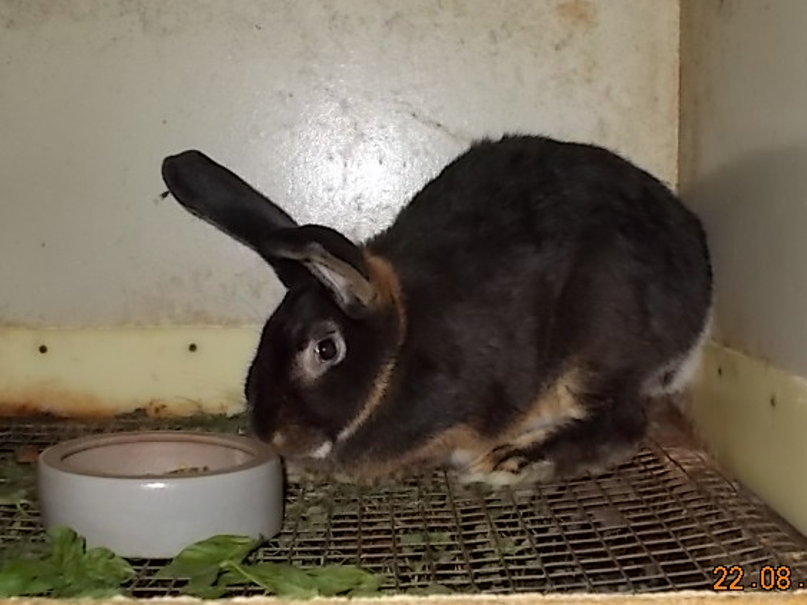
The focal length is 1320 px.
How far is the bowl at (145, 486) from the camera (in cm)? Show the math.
Edge pixels: (38, 494), (283, 494)
True size ~ 14.7 cm
Size in the image = 283 - 38 = 245 px
Distance = focal length * true size / size in the image = 1320 * 14.7 / 245 = 79.2 cm
